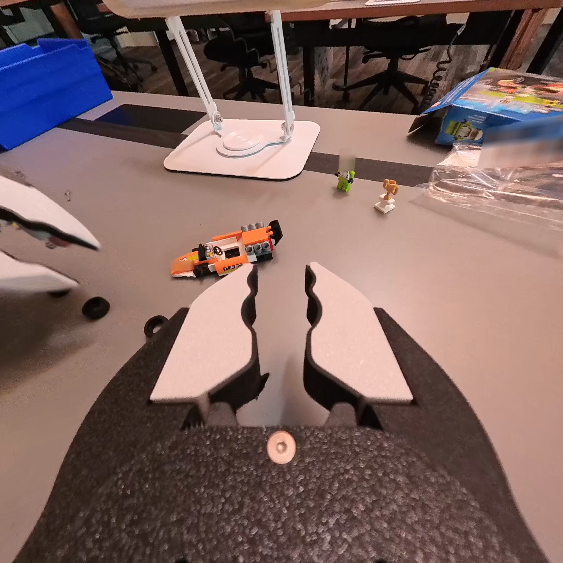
Camera-to-dark strip located at 137,122 range?
(A) 32.0cm
(B) 75.0cm
(C) 49.0cm
=> C
Estimate how far from the lens the green minifigure located at 344,181 is.
(A) 28.6cm
(B) 20.4cm
=> A
Under 38cm from the camera, the blue bin located at 45,88?
(A) No
(B) Yes
=> A
Tell me how far into the scene the spot at pixel 38,469 sits, measured from the camera.
(A) 30.3cm
(B) 16.3cm
(C) 8.7cm
=> B
